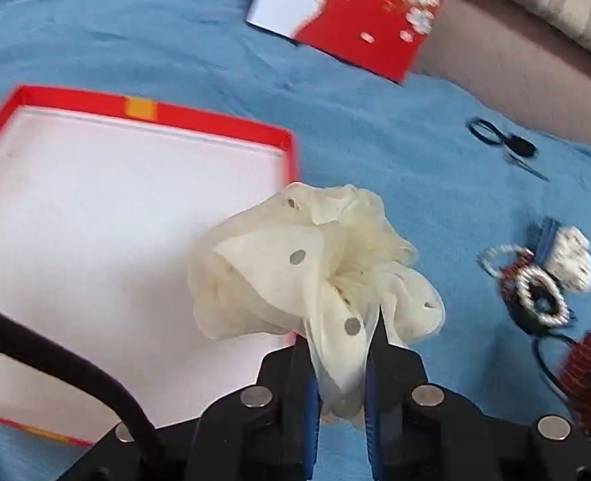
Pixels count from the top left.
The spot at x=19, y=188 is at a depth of 0.253 meters.
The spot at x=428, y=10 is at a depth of 0.462 meters.
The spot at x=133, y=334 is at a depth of 0.224 meters.
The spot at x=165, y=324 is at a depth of 0.235 meters.
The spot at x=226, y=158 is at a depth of 0.331 meters.
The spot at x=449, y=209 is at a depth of 0.387 meters.
